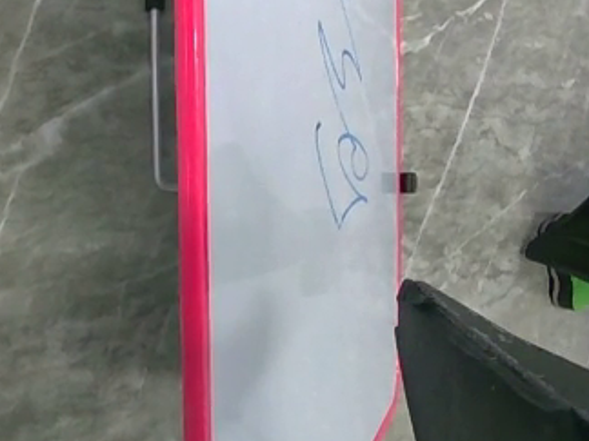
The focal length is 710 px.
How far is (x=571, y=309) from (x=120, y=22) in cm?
41.3

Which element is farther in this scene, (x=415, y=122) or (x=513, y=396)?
(x=415, y=122)

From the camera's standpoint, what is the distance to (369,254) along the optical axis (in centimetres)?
36.2

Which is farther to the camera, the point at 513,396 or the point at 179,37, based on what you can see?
the point at 179,37

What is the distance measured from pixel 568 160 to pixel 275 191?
1.427ft

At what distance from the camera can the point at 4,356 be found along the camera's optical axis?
1.100 feet

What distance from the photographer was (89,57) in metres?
0.352

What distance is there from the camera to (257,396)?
204mm

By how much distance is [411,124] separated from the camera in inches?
19.16

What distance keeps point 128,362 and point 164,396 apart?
3.1 centimetres

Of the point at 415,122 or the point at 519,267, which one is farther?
the point at 519,267

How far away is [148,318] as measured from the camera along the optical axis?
0.380 meters

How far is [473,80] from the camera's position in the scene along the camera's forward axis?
51.9 cm

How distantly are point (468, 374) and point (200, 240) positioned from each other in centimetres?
7.7

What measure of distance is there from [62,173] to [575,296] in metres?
0.410

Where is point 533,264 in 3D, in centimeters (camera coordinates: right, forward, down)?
(18.3, 57.1, 3.3)

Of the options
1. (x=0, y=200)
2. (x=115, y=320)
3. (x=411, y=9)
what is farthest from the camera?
(x=411, y=9)

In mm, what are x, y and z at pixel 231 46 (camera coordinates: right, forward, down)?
(-16, 182, -45)

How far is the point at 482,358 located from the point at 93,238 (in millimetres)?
287

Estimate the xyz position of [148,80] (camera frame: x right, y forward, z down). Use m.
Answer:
(-0.078, 0.372, -0.074)

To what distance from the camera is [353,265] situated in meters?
0.325

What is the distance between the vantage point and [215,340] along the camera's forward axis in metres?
0.174

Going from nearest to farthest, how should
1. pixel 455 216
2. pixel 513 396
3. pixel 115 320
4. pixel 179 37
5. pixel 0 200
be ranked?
pixel 513 396 < pixel 179 37 < pixel 0 200 < pixel 115 320 < pixel 455 216
